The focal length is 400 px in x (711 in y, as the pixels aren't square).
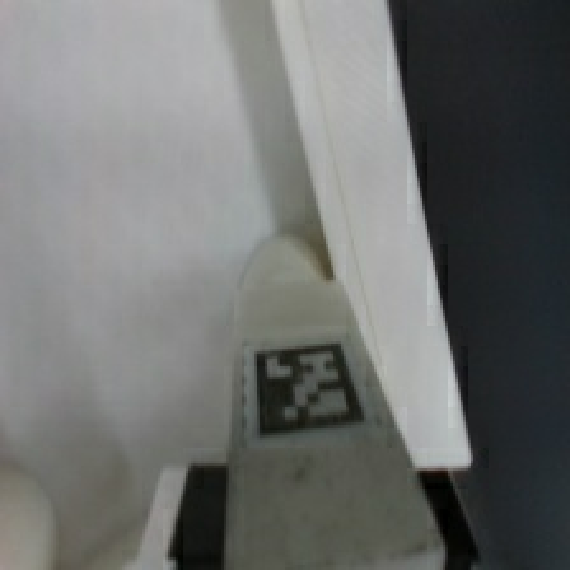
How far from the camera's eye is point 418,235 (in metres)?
0.116

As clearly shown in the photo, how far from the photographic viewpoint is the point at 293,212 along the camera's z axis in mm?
139

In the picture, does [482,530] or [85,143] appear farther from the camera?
[482,530]

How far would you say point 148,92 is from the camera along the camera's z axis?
0.129m

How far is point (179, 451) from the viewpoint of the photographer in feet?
0.496

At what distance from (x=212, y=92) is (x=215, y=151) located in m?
0.011

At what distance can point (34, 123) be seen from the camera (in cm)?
12.9

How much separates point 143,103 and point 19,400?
0.251ft

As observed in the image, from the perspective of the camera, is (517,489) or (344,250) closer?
(344,250)

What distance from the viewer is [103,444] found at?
5.87 inches

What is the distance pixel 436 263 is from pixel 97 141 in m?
0.120

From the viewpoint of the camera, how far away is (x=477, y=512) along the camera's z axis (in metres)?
0.168

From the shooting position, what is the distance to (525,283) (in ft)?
0.501

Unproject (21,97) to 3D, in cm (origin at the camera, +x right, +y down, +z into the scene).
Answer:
(-8.5, -3.3, 12.7)

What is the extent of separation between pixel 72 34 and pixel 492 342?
0.522 feet

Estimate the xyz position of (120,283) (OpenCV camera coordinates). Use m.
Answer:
(-0.058, 0.001, 0.139)

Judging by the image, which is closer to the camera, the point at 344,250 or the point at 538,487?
the point at 344,250

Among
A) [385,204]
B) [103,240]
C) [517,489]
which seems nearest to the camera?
[385,204]

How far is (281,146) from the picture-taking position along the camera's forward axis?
0.443 ft

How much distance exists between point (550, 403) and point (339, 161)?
0.115 m

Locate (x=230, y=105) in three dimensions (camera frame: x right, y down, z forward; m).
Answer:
(-0.019, -0.032, 0.132)

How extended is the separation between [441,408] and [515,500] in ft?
0.227

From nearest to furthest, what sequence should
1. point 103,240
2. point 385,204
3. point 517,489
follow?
point 385,204
point 103,240
point 517,489
